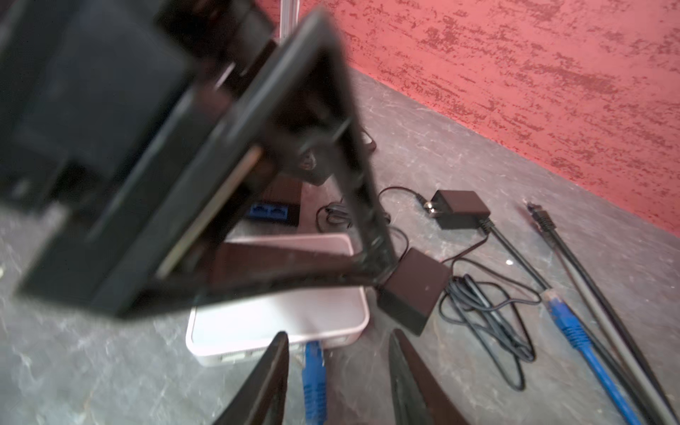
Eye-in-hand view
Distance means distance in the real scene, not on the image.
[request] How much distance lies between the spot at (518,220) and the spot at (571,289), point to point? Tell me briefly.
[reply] roughly 3.4 inches
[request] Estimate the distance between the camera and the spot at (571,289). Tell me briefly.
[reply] 9.4 inches or so.
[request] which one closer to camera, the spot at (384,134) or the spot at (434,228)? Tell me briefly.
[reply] Going with the spot at (434,228).
